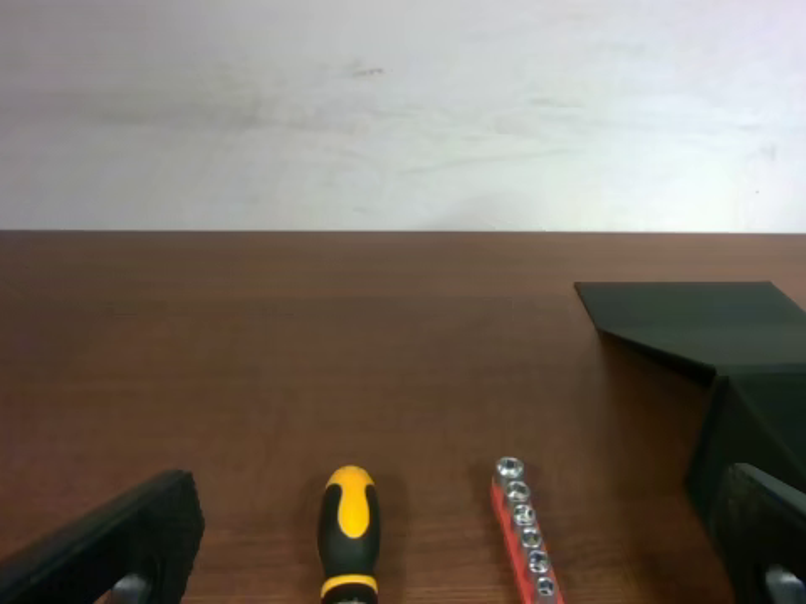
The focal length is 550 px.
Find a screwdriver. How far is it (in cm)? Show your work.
Position in the image: (350, 525)
Endpoints: (318, 534), (378, 534)
Apparent size = 378 - 318 = 60 px
Physical size ≈ 2.8 cm
Depth = focal length × physical size / apparent size = 550 × 2.8 / 60 = 25.7 cm
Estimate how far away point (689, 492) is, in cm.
31.3
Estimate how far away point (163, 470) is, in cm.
31.0
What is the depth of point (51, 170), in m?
0.544
